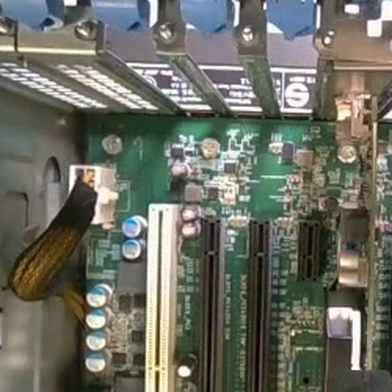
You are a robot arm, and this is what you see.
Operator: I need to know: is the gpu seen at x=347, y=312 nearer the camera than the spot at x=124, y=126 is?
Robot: Yes.
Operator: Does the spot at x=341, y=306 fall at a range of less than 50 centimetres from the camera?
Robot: Yes.
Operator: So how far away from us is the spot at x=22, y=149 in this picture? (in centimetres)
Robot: 23.6
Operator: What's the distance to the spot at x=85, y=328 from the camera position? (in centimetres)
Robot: 28.5
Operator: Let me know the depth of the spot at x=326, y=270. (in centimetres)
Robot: 25.9
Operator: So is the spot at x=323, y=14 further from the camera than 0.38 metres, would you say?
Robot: No.
